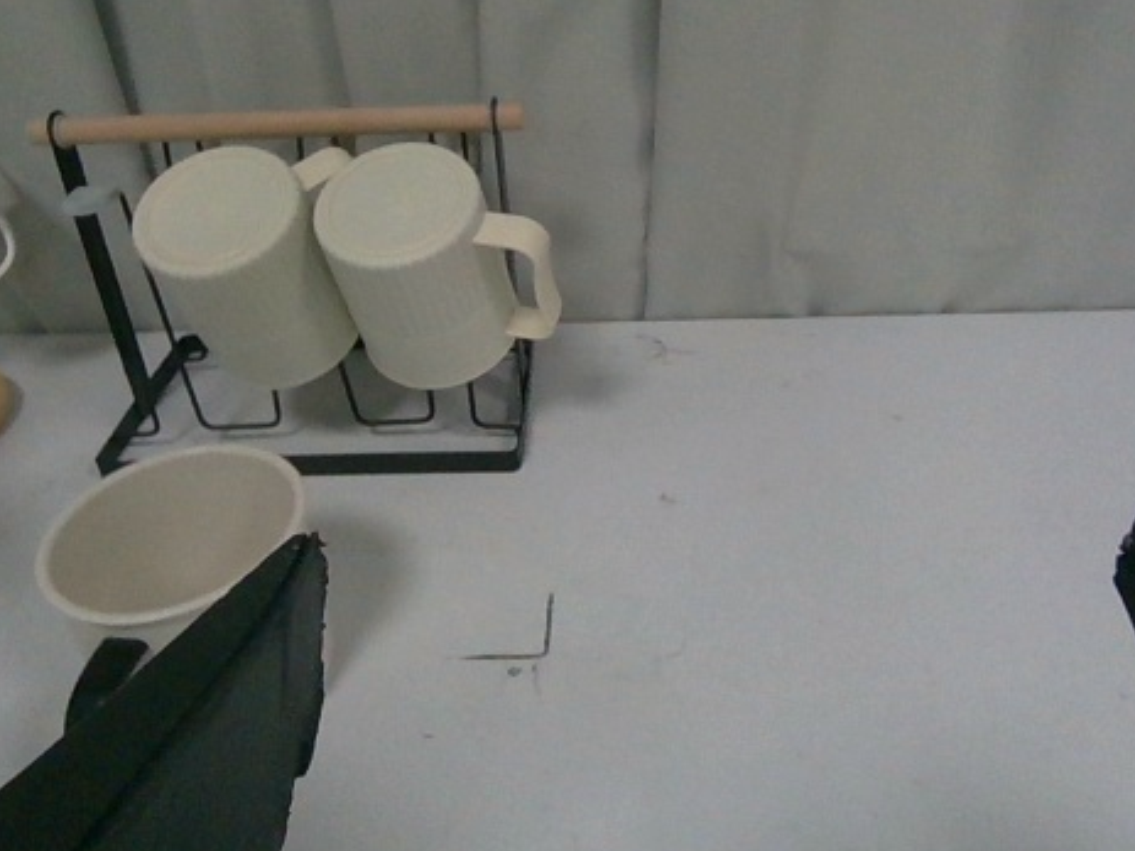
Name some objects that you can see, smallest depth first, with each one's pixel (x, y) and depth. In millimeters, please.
white mug: [153, 545], 399 mm
white mug: [408, 234], 417 mm
white mug: [226, 236], 419 mm
black wire dish rack: [351, 423], 539 mm

